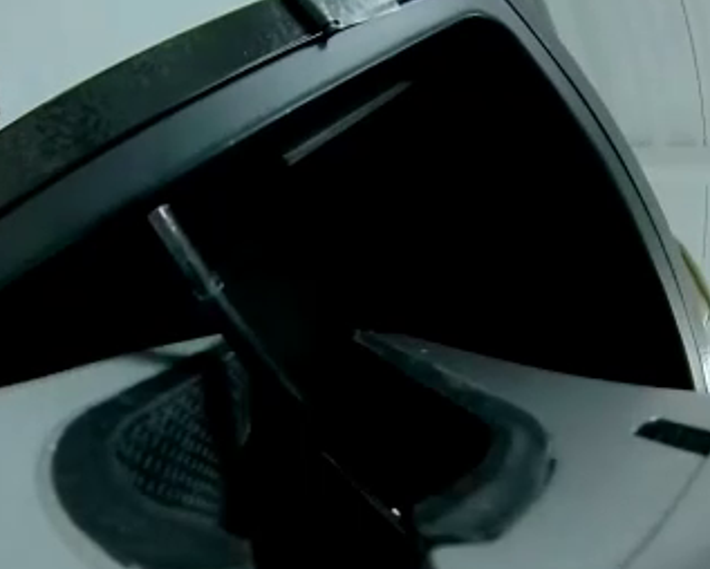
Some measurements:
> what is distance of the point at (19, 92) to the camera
Around 15.8 inches
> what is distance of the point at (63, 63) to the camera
Around 16.9 inches
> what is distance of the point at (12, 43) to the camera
Around 13.8 inches
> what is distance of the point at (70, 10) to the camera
Around 15.3 inches
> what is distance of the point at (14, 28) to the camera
Around 13.3 inches
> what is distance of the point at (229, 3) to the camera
Around 22.2 inches
